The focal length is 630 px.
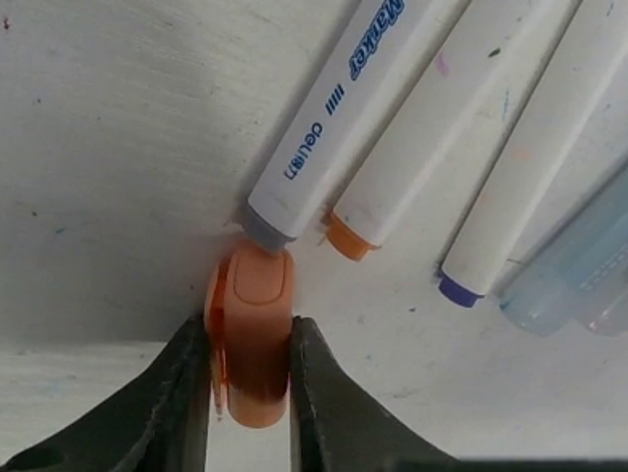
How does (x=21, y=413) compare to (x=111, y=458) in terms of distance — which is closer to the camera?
(x=111, y=458)

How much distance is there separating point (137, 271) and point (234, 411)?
4.0 centimetres

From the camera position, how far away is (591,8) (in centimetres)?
12.6

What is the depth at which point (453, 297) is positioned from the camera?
16.6 centimetres

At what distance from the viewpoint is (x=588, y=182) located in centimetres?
16.8

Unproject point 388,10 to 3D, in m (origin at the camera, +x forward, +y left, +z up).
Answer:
(0.106, -0.013, 0.038)

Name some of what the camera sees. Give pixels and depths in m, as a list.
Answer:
- white pen (384, 33): 0.107 m
- stubby orange cap (252, 322): 0.129 m

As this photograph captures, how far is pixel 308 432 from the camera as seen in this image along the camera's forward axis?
0.09 m

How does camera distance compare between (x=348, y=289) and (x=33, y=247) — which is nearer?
(x=33, y=247)

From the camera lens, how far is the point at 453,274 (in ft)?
0.53

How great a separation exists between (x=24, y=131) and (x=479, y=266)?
108 millimetres

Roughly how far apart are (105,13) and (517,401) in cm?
20.3

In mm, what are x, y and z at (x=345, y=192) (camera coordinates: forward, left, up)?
(135, -7, 9)

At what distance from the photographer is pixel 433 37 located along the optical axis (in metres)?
0.12

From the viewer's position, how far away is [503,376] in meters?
0.22

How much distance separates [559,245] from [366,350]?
0.06 m

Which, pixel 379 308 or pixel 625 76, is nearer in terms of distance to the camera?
pixel 625 76

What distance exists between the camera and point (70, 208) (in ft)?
0.38
